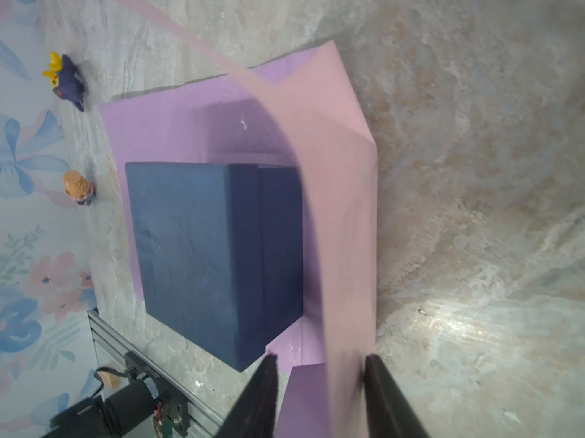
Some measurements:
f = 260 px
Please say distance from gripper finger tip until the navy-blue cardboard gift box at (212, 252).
11.3 cm

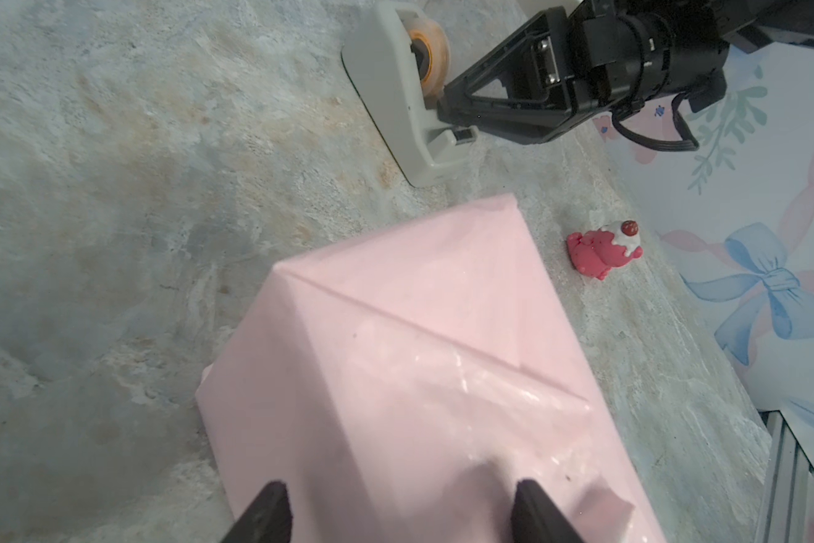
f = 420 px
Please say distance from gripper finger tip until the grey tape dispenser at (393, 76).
25.2 cm

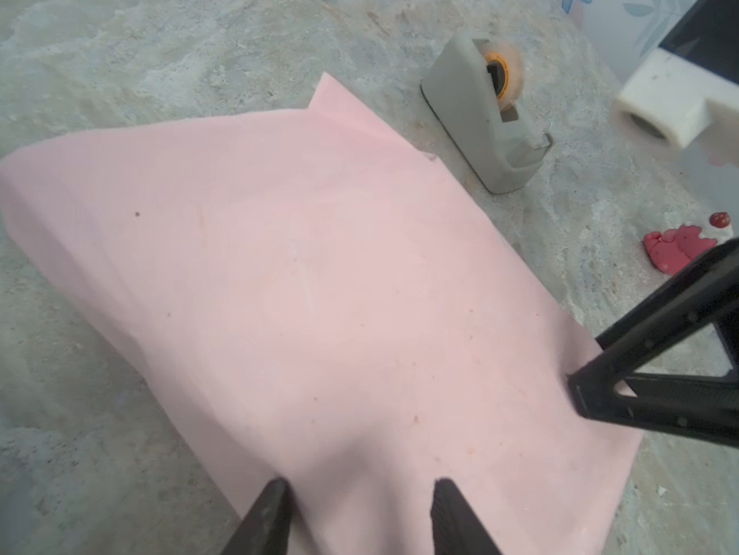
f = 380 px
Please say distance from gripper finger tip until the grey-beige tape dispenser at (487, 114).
27.0 cm

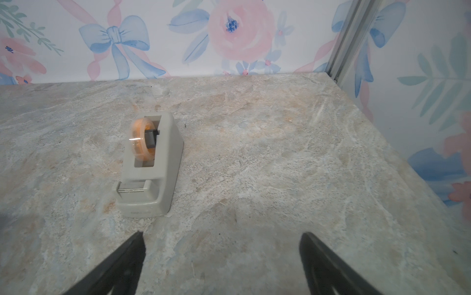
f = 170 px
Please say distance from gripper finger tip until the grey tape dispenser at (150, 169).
13.0 cm

